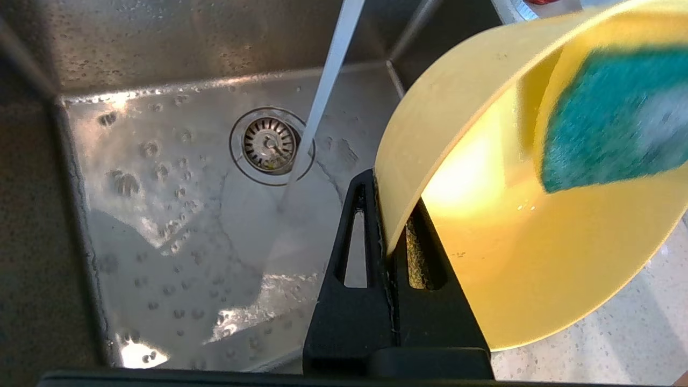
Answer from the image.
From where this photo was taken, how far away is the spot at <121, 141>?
About 42.4 cm.
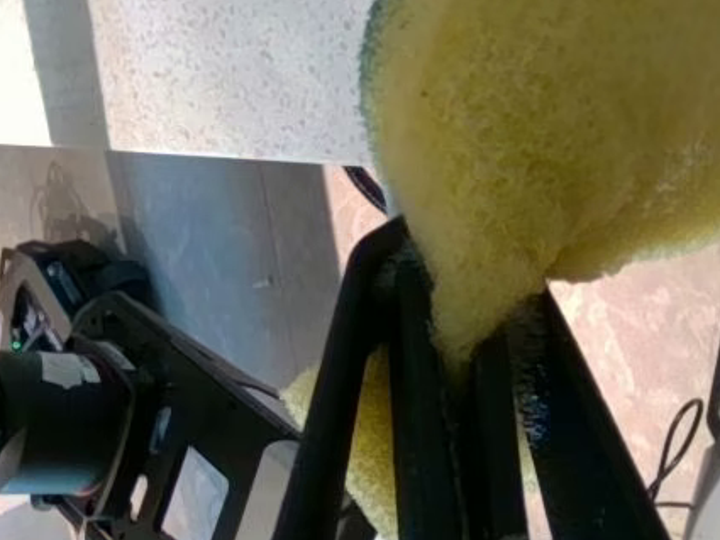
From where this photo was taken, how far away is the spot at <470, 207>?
About 11.0 cm.
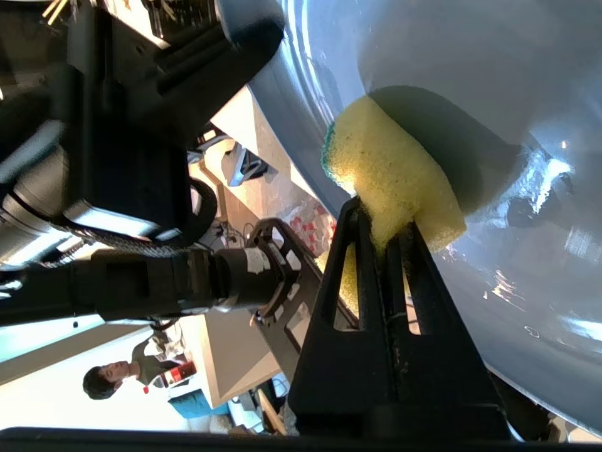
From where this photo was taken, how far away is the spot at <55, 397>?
About 355.6 cm.
